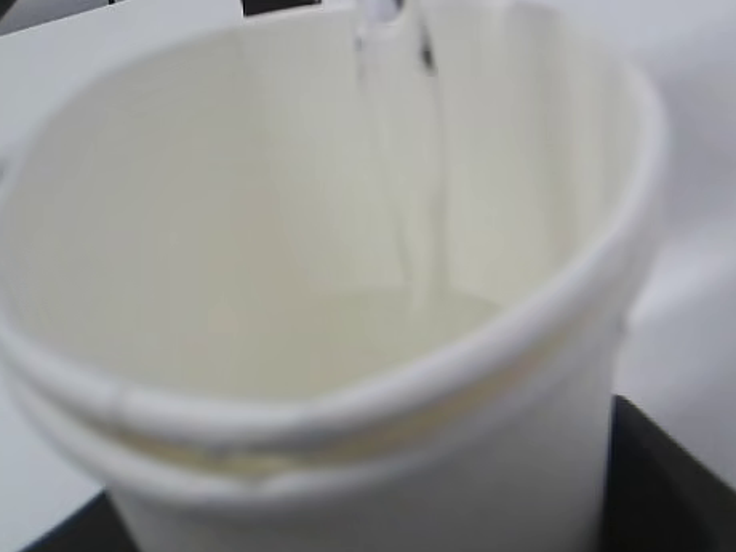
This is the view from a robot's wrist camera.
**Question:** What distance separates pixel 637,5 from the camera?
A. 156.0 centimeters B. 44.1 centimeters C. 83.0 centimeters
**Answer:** B.

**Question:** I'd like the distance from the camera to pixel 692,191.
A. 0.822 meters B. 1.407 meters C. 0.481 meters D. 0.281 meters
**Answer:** D.

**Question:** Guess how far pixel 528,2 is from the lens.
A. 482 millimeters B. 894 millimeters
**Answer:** A.

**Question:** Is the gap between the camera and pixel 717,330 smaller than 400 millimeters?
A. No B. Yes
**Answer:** B.

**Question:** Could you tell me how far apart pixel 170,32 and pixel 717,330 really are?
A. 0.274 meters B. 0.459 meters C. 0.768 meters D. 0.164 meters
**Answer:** B.

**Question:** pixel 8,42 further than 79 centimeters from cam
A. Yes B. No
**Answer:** B.

